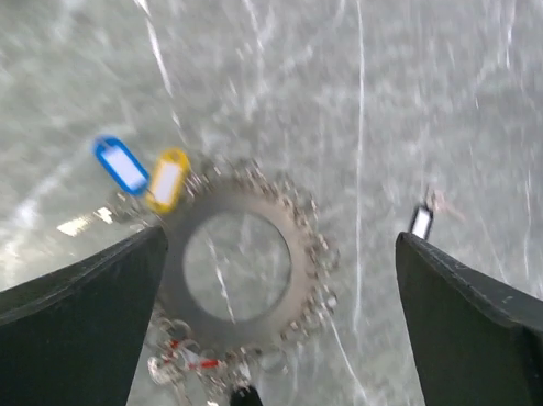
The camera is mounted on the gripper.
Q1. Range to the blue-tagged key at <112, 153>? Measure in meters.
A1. 0.308 meters.

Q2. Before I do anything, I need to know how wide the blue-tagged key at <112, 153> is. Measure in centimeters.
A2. My estimate is 2.1 centimeters.

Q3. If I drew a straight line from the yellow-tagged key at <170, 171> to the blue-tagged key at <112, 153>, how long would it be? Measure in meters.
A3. They're about 0.043 meters apart.

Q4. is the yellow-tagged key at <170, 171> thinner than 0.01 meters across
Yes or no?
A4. No.

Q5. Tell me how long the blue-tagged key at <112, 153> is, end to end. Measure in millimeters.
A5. It's 50 millimeters long.

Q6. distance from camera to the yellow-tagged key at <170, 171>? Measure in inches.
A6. It's roughly 12.5 inches from the lens.

